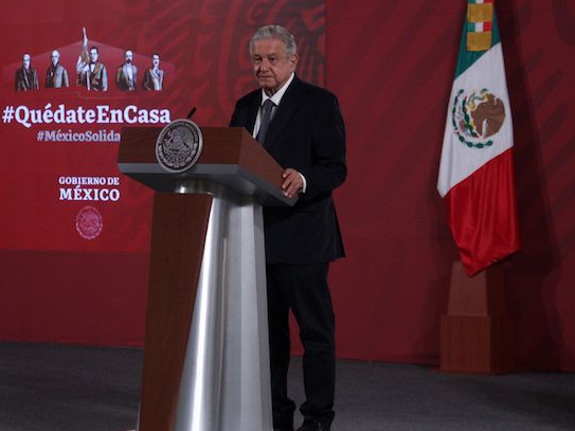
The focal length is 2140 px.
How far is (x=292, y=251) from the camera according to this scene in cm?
730

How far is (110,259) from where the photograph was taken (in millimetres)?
13590

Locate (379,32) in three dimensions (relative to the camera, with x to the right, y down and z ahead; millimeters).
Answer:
(539, -1071, 12530)

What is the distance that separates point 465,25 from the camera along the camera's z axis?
11837 mm

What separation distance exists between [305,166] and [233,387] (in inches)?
48.0

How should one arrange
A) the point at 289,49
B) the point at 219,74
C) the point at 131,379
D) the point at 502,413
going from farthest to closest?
the point at 219,74, the point at 131,379, the point at 502,413, the point at 289,49

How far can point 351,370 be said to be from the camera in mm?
11770

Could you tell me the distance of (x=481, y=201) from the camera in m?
11.7

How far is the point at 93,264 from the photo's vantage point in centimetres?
1366

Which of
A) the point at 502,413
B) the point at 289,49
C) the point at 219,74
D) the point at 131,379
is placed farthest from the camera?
the point at 219,74

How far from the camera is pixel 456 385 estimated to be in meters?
10.6

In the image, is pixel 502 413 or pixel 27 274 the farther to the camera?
pixel 27 274

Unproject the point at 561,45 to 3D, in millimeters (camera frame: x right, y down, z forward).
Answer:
(1512, -940, 11816)

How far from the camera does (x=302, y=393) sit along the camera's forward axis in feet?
33.2

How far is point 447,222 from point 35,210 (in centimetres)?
304

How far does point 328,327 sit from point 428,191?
4.98m

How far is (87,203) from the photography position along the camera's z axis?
13659 mm

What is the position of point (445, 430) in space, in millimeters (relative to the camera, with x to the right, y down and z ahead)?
(604, 823, 8209)

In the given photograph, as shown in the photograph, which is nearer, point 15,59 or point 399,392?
point 399,392

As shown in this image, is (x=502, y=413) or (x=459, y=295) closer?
(x=502, y=413)

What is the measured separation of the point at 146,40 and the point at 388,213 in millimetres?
2054

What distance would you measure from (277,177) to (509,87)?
223 inches

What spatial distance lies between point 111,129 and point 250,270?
7165mm
